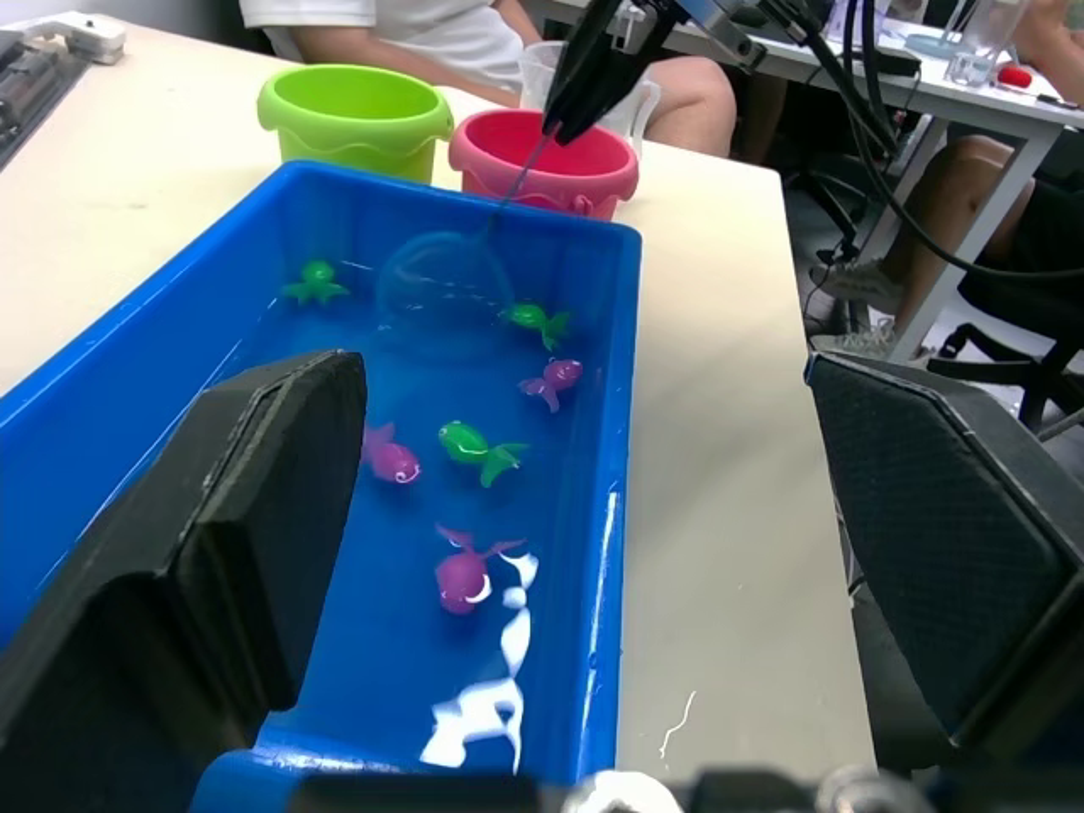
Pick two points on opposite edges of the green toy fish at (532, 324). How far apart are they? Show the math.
True size ≈ 3.0 cm
Edges: (510, 319), (564, 333)
Size in pixels = √((564 − 510)² + (333 − 319)²) = 56 px
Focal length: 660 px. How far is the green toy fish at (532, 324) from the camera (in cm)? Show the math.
Distance = focal length × true size ÷ size in pixels = 660 × 3.0 ÷ 56 = 35.4 cm
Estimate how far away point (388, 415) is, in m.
0.294
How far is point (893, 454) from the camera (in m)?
0.076
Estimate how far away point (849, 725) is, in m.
0.229
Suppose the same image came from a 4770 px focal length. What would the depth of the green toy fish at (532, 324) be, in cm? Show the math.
Distance = focal length × true size ÷ size in pixels = 4770 × 3.0 ÷ 56 = 255.5 cm
